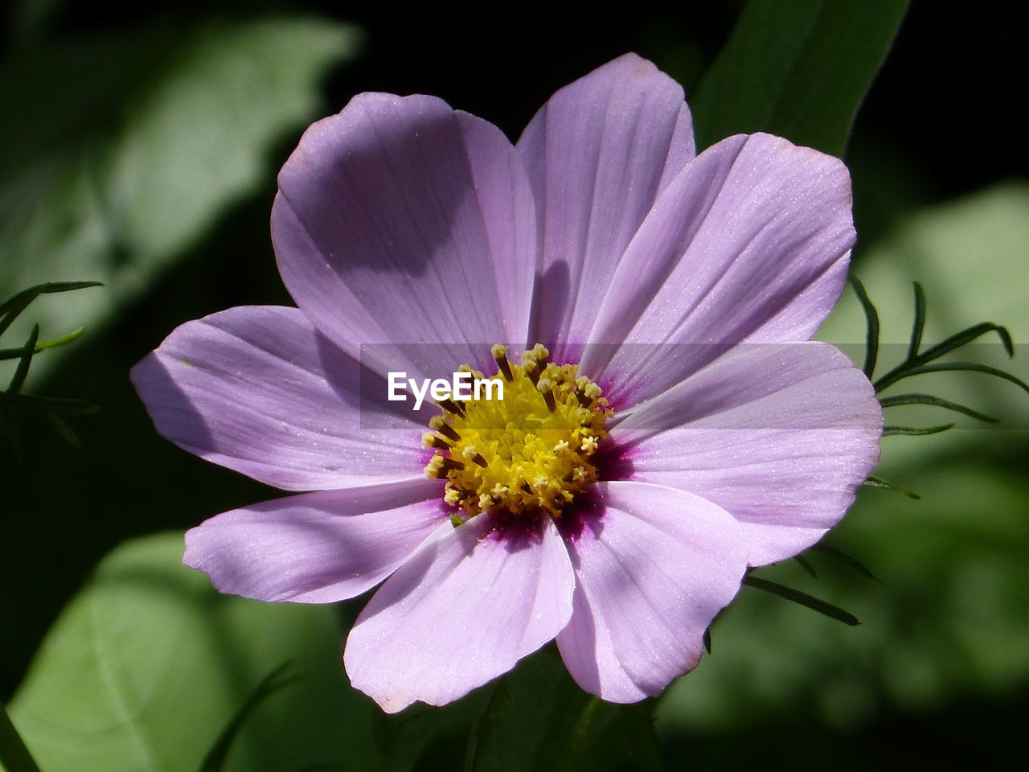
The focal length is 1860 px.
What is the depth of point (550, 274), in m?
0.19
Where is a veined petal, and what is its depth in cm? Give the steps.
Pixel: (598, 183)
Edge pixels: (548, 344), (637, 58)
Apparent size = √((637 − 548)² + (344 − 58)²) = 300 px
True size ≈ 2.9 cm
Distance = focal length × true size / apparent size = 1860 × 2.9 / 300 = 18.0 cm
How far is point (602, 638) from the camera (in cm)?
16.0
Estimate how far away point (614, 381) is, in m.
0.19
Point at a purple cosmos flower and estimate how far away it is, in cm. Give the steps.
Pixel: (580, 415)
Edge pixels: (190, 533), (842, 281)
Apparent size = √((842 − 190)² + (533 − 281)²) = 699 px
True size ≈ 6.6 cm
Distance = focal length × true size / apparent size = 1860 × 6.6 / 699 = 17.6 cm
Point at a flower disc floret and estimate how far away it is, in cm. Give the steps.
Pixel: (521, 438)
Edge pixels: (444, 494), (599, 389)
Apparent size = √((599 − 444)² + (494 − 389)²) = 187 px
True size ≈ 1.9 cm
Distance = focal length × true size / apparent size = 1860 × 1.9 / 187 = 18.9 cm
